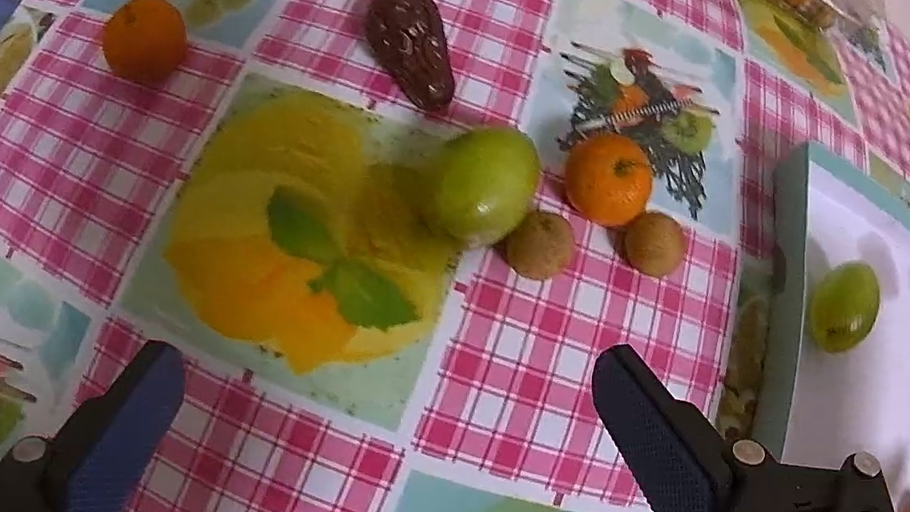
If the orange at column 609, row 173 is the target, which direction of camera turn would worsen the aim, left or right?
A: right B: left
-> B: left
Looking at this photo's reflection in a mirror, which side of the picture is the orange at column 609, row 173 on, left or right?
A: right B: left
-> B: left
